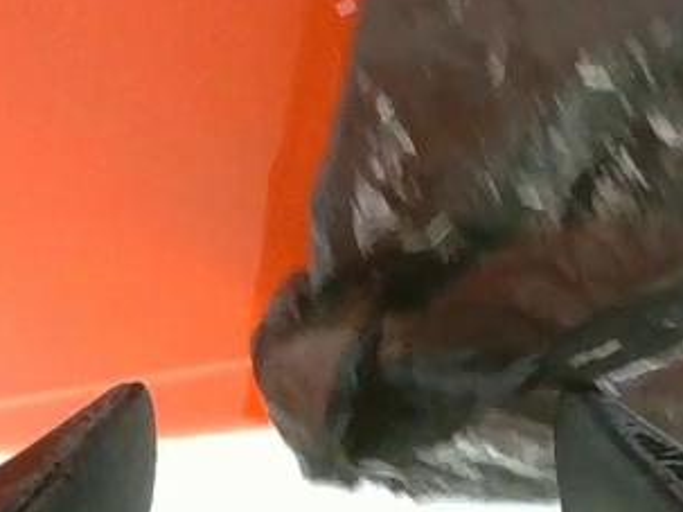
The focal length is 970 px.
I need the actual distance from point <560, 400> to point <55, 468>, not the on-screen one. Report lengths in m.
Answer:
Close to 0.072 meters.
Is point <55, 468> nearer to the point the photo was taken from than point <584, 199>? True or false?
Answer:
true
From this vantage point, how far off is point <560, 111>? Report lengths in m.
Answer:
Its depth is about 0.132 meters.
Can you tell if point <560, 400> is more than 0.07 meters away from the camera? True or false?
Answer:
true
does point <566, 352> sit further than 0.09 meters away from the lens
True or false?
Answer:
true
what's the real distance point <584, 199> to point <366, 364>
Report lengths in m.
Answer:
The distance is about 0.043 meters.
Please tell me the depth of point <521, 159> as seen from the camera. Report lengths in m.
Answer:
It's 0.137 meters away.
